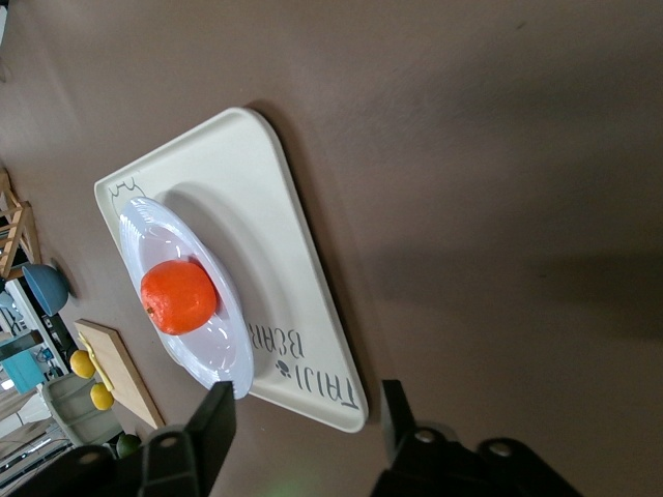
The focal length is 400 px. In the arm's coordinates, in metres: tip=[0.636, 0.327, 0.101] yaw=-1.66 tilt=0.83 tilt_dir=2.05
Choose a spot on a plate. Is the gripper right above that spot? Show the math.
Plate: pixel (155, 228)
Spot straight below the gripper: (433, 287)
Error right in the image ~ -0.299 m
Error up in the image ~ -0.051 m (as if seen from straight overhead; perspective puts the point's pixel above the landing spot)
Image right, in the arm's axes = (cos(yaw), sin(yaw)) = (cos(-1.66), sin(-1.66)) = (-0.089, -0.996)
Image up, in the arm's axes = (-sin(yaw), cos(yaw)) = (0.996, -0.089)
Move = error right * image right + error up * image up = -0.299 * (-0.089, -0.996) + (-0.051) * (0.996, -0.089) = (-0.024, 0.302) m
Target = tip + move = (0.636, 0.327) + (-0.024, 0.302) = (0.612, 0.629) m
Distance to move = sqrt((-0.024)**2 + 0.302**2) = 0.303 m
Lined up (within 0.02 m)? 0.303 >= 0.02, so no
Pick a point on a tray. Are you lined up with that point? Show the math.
Tray: pixel (260, 206)
Spot straight below the gripper: (433, 287)
Error right in the image ~ -0.143 m
Error up in the image ~ 0.012 m
Image right, in the arm's axes = (cos(yaw), sin(yaw)) = (cos(-1.66), sin(-1.66)) = (-0.089, -0.996)
Image up, in the arm's axes = (-sin(yaw), cos(yaw)) = (0.996, -0.089)
Move = error right * image right + error up * image up = -0.143 * (-0.089, -0.996) + 0.012 * (0.996, -0.089) = (0.025, 0.141) m
Target = tip + move = (0.636, 0.327) + (0.025, 0.141) = (0.661, 0.468) m
Distance to move = sqrt(0.025**2 + 0.141**2) = 0.143 m
Lined up (within 0.02 m)? 0.143 >= 0.02, so no
